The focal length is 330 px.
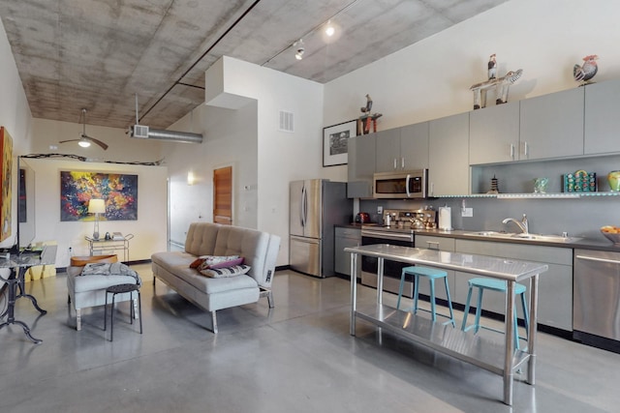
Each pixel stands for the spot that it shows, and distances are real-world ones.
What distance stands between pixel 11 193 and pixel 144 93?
150 inches

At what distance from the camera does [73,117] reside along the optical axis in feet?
30.5

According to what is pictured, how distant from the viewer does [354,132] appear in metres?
5.98

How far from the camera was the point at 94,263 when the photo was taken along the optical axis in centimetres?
399

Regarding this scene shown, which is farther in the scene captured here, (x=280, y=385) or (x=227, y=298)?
(x=227, y=298)

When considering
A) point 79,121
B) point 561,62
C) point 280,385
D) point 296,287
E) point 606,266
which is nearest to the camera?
point 280,385

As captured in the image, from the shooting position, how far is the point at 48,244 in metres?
5.90

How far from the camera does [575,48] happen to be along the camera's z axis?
356 centimetres

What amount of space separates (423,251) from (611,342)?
69.0 inches

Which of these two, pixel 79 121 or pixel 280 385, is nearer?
pixel 280 385

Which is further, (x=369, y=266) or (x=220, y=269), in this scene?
(x=369, y=266)

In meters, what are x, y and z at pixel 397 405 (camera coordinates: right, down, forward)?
(0.57, 1.29, 2.16)

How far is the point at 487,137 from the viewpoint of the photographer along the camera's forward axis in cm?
387

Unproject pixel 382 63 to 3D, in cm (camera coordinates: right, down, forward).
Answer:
(120, -239, 557)

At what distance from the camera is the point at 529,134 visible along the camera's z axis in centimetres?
354

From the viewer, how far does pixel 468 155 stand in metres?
4.07

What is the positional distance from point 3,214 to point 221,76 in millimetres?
3565

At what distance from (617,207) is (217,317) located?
4.26 m

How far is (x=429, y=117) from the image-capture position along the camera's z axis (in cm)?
491

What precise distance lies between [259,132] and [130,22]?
2.44 meters

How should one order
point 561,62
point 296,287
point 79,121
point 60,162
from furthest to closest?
point 79,121
point 60,162
point 296,287
point 561,62

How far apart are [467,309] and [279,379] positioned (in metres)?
1.81

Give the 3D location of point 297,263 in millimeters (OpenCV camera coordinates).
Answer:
(-221, 1045, 6105)
